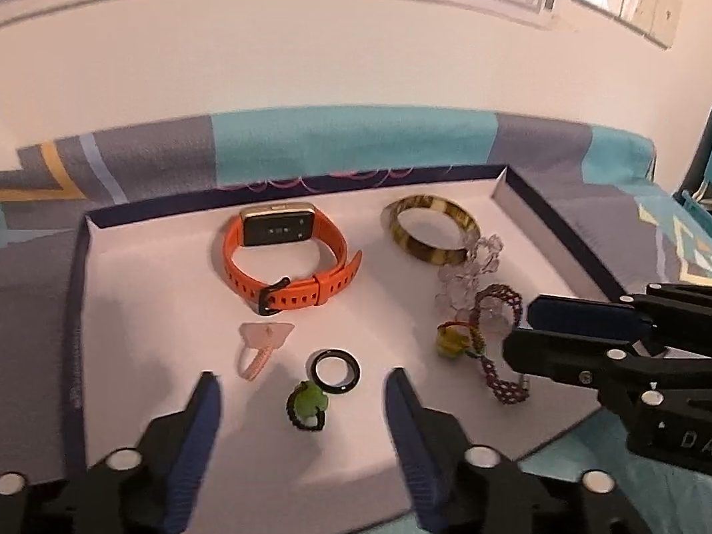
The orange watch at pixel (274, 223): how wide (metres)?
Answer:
0.067 metres.
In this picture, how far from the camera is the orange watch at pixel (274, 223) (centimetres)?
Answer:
22.6 centimetres.
